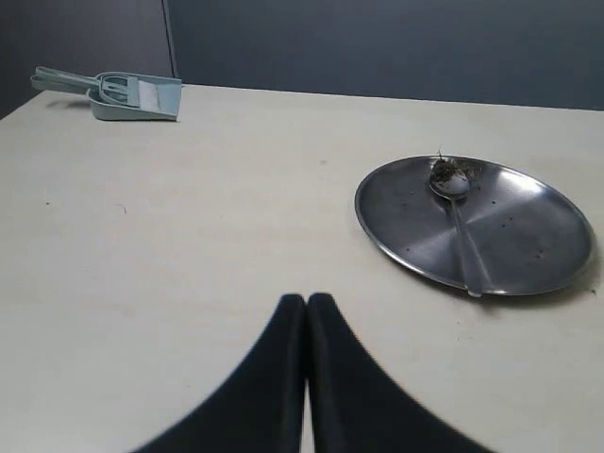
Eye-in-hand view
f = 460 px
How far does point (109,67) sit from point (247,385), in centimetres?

111.5 centimetres.

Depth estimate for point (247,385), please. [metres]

0.075 metres.

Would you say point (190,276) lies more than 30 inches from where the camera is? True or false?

False.

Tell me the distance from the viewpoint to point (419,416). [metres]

0.067 metres.

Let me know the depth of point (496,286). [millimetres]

346 millimetres.

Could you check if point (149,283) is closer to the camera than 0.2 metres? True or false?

False.

